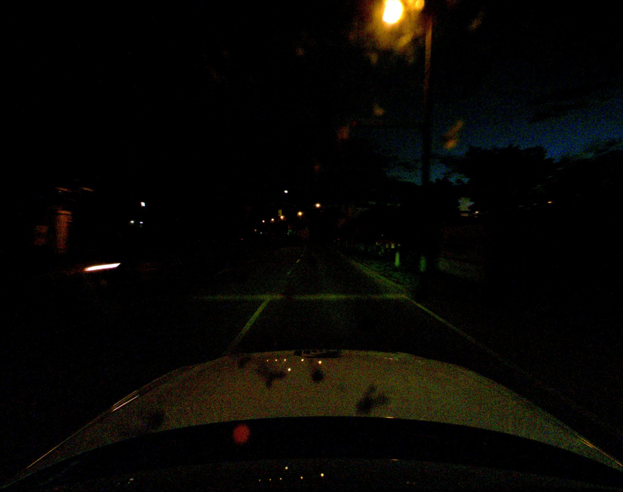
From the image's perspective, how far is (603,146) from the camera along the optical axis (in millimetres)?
18049

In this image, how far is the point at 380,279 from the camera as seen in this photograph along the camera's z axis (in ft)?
34.9

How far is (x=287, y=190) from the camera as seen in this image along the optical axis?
41166 millimetres

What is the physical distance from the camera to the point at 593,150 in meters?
18.0

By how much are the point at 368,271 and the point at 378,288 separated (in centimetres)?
465

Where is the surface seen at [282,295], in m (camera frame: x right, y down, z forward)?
(-0.75, 1.30, 7.85)

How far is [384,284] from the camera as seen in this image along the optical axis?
964 cm

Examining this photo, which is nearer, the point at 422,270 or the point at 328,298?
the point at 328,298

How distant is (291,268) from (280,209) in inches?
1441

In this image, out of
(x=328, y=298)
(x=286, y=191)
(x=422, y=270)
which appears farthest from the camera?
(x=286, y=191)

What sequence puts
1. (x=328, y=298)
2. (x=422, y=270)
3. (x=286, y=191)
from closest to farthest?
(x=328, y=298), (x=422, y=270), (x=286, y=191)

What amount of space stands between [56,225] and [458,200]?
41748 mm

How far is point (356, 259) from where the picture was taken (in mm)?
19042

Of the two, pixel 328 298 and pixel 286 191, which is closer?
pixel 328 298

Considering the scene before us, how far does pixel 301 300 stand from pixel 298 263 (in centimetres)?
1012

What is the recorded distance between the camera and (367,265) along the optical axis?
1521 centimetres

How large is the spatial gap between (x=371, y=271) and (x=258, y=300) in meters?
7.11

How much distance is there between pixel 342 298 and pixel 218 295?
10.8ft

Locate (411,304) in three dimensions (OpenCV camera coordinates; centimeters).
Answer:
(228, 132, 671)

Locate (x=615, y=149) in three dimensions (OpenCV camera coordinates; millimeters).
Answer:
(18059, -5619, 17101)

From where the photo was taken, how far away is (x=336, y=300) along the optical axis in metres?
7.11

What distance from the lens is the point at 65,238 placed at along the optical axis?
13.7 metres
